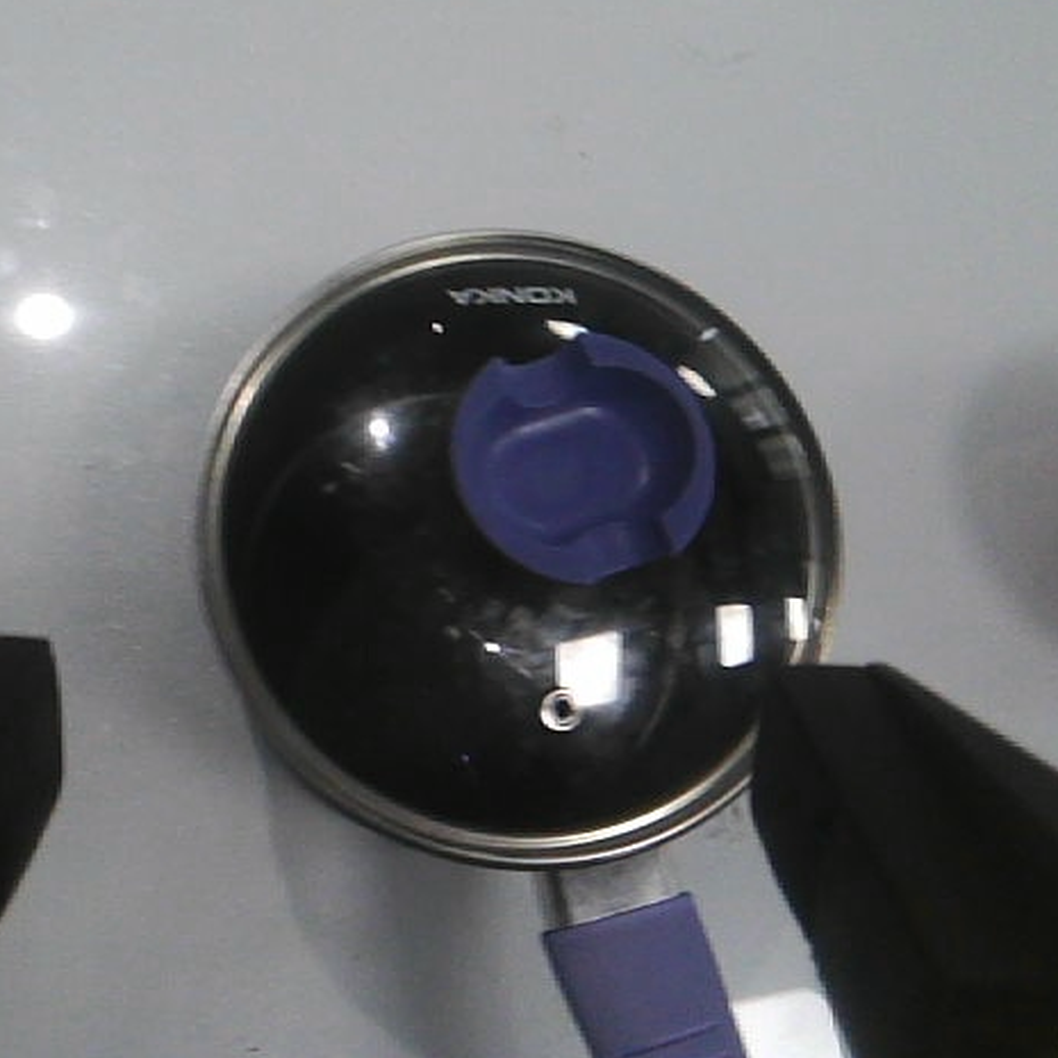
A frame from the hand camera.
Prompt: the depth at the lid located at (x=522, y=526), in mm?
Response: 247 millimetres

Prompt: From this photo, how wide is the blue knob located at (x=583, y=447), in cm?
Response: 6.0 centimetres

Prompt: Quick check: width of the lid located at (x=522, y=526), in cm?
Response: 16.6 centimetres

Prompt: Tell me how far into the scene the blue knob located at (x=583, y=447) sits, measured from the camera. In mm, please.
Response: 258 millimetres

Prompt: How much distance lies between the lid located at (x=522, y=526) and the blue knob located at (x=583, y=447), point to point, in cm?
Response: 2.6 centimetres

